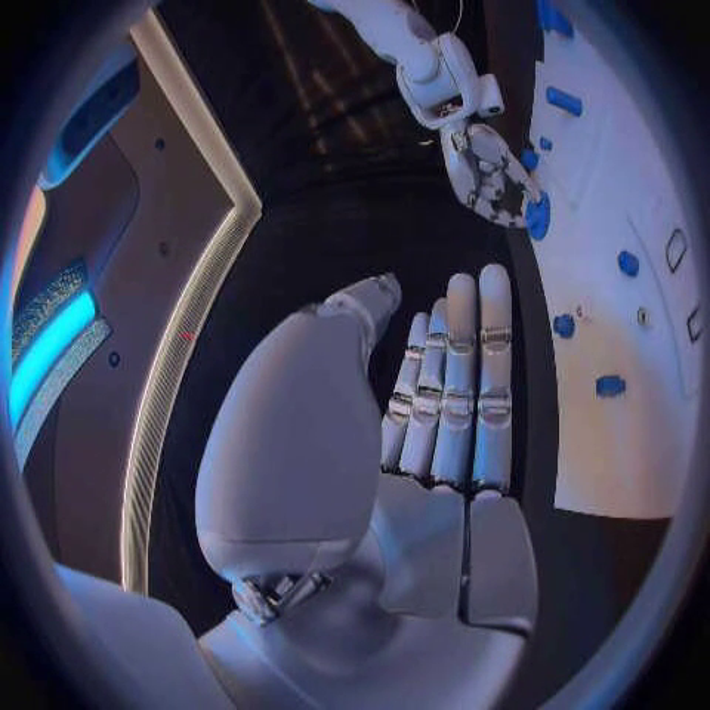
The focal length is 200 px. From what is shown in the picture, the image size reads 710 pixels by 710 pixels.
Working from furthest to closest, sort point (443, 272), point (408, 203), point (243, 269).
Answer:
point (243, 269) → point (408, 203) → point (443, 272)

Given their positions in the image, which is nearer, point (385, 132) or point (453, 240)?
point (453, 240)

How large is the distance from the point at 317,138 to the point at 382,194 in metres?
0.668

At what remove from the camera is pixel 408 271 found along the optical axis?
0.708 metres

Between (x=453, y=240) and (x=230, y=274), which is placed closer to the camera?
(x=453, y=240)

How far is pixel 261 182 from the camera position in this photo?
128.2 cm

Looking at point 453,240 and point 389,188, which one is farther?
point 389,188

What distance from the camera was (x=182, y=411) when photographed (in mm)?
853

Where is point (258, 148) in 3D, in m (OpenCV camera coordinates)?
(-0.739, -1.231, 1.075)

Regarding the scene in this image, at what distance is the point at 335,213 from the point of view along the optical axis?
3.293ft

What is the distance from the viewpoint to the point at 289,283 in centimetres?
90.1

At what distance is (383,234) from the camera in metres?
0.821

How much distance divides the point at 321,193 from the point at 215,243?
77.0cm

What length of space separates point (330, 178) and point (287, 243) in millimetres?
532

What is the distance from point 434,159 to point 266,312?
1.149 meters

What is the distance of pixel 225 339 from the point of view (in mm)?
916

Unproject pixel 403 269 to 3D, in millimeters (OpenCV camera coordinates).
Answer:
(172, -258, 719)

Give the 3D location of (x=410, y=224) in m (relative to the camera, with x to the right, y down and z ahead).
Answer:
(0.233, -0.463, 0.793)

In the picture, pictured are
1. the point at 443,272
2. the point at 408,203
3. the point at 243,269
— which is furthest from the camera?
the point at 243,269

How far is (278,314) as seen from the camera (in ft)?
2.779

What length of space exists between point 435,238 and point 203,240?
4.566 feet

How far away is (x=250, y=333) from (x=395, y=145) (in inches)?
46.80

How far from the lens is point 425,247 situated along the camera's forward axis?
719 mm
